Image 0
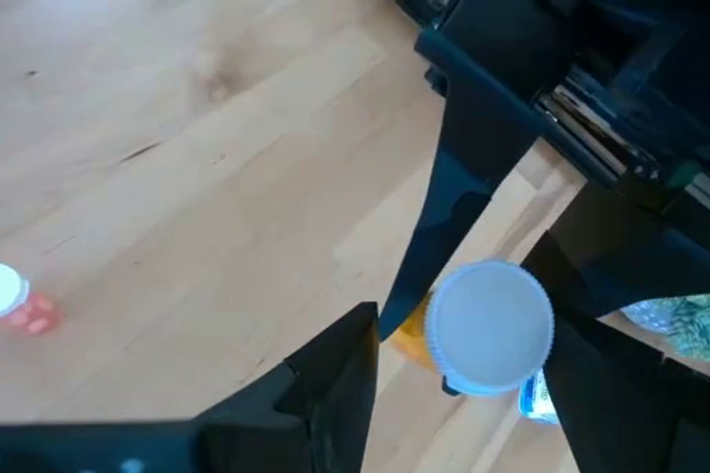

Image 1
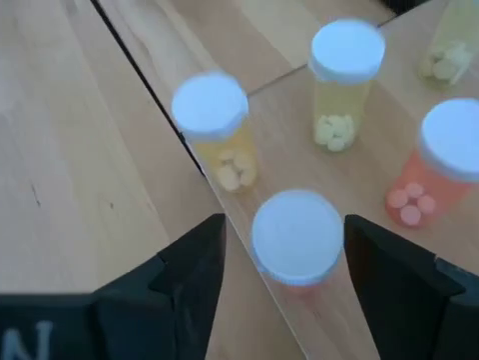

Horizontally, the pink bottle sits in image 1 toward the right.
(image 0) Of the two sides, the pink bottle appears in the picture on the left.
